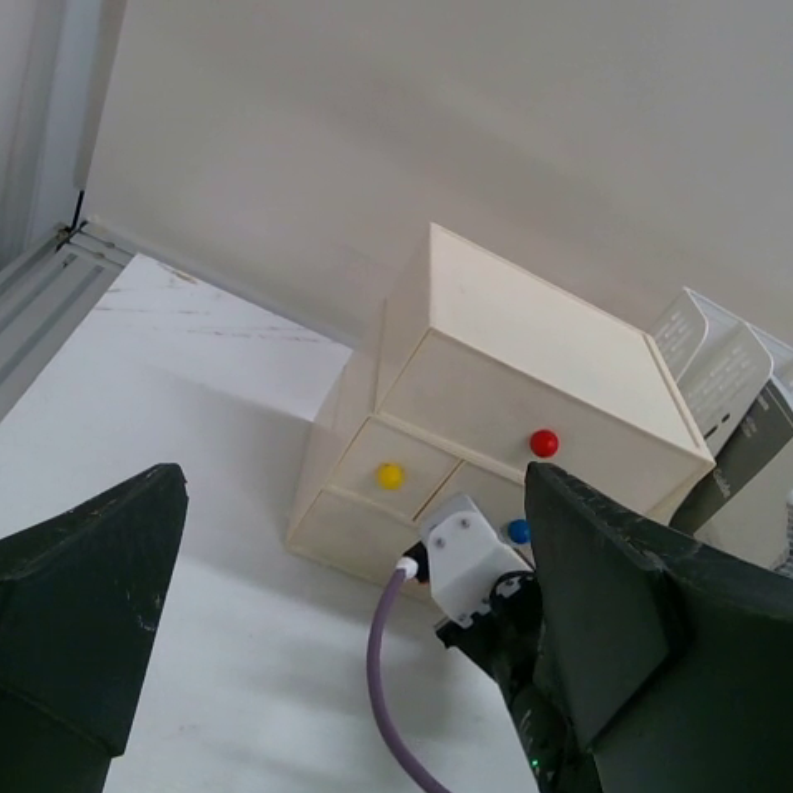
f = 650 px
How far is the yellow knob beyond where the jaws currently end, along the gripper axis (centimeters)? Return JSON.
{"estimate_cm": 17.2}
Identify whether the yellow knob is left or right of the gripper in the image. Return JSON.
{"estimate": "right"}
